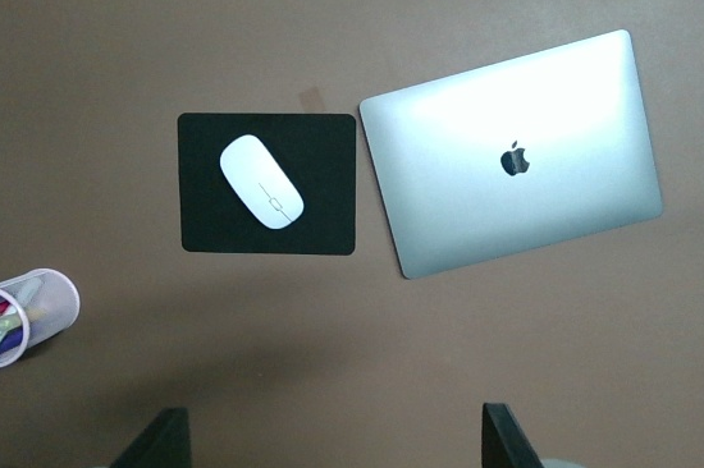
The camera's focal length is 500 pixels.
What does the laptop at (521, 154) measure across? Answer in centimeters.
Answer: 20.8
